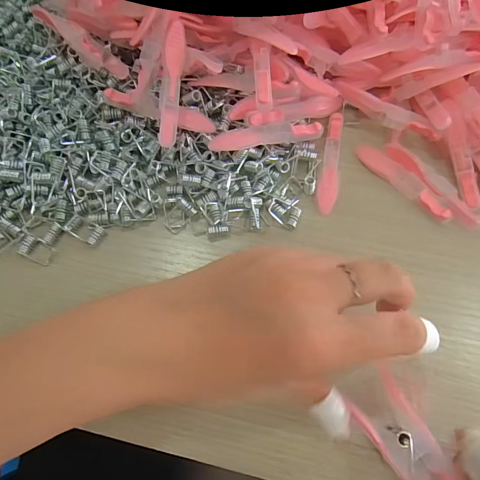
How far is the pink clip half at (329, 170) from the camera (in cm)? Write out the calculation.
Opposite edges: (335, 112), (325, 215)
Actual size ≈ 7.2 cm
Size in the image = sqrt((335 - 325)^2 + (215 - 112)^2) = 103 px
Focal length ≈ 370 px
Depth = focal length * actual size / size in the image = 370 * 7.2 / 103 = 25.9 cm
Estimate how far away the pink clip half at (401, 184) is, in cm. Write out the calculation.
Opposite edges: (358, 147), (452, 217)
Actual size ≈ 8.0 cm
Size in the image = sqrt((452 - 358)^2 + (217 - 147)^2) = 117 px
Depth = focal length * actual size / size in the image = 370 * 8.0 / 117 = 25.3 cm
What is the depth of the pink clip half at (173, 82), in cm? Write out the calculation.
Opposite edges: (176, 19), (167, 147)
Actual size ≈ 8.3 cm
Size in the image = sqrt((176 - 167)^2 + (147 - 19)^2) = 128 px
Depth = focal length * actual size / size in the image = 370 * 8.3 / 128 = 24.0 cm
